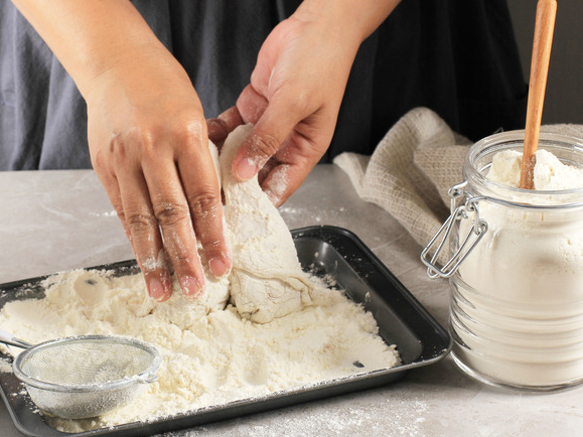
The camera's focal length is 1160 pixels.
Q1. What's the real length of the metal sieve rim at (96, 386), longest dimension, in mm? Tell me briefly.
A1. About 94 millimeters, I think.

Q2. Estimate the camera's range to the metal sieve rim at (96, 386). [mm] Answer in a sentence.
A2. I'd say 722 millimeters.

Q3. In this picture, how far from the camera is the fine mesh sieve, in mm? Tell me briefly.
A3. About 765 millimeters from the camera.

